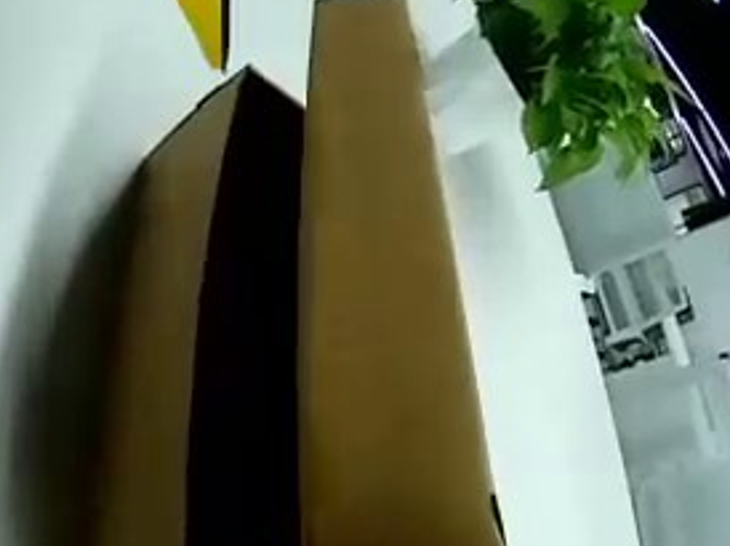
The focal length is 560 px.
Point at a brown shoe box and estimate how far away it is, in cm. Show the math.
Pixel: (361, 464)
Endpoints: (300, 431), (483, 418)
Size in pixels = √((483 - 300)² + (431 - 418)²) = 183 px
Physical size ≈ 3.9 cm
Distance from the camera = focal length · physical size / size in pixels = 560 · 3.9 / 183 = 11.9 cm
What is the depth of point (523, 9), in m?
0.542
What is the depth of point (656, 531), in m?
0.911
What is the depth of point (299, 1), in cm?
55.0
